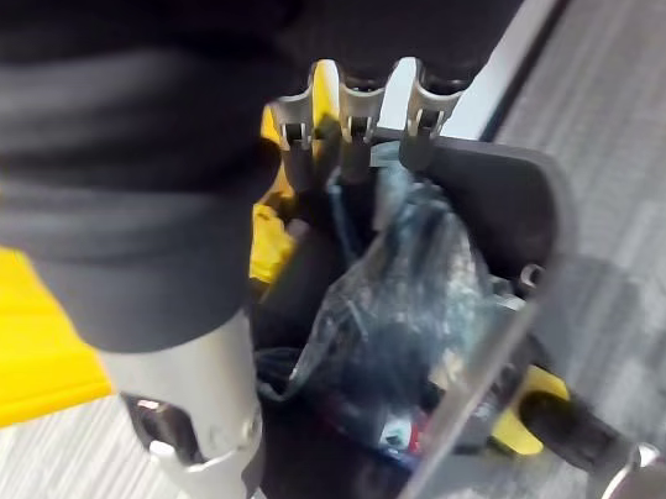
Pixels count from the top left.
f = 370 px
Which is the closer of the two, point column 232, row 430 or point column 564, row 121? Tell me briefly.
That would be point column 232, row 430.
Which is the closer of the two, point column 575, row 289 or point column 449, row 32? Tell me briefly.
That would be point column 449, row 32.
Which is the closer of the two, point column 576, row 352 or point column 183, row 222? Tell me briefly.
That would be point column 183, row 222.
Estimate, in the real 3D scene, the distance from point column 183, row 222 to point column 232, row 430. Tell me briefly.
Looks like 8.2 cm.
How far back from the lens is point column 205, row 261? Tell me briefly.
Estimated at 7.1 cm.
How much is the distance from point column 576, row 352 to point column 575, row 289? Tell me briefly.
Somewhere around 9.4 cm.
